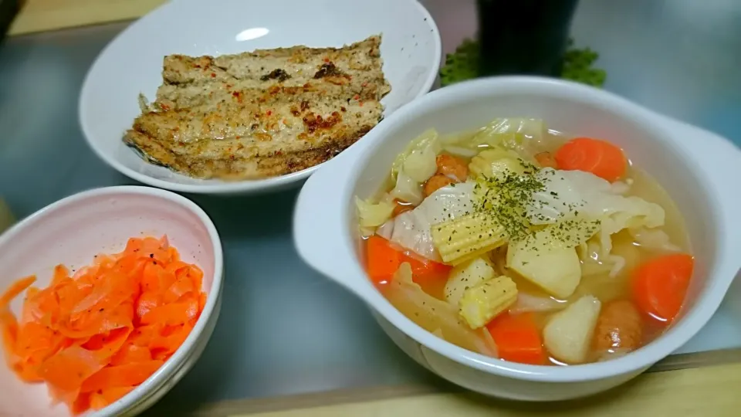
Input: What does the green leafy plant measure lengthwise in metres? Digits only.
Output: 0.089
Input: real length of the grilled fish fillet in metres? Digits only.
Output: 0.142
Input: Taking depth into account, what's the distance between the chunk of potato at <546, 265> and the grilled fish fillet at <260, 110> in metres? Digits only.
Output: 0.183
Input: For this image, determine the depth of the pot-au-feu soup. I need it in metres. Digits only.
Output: 0.361
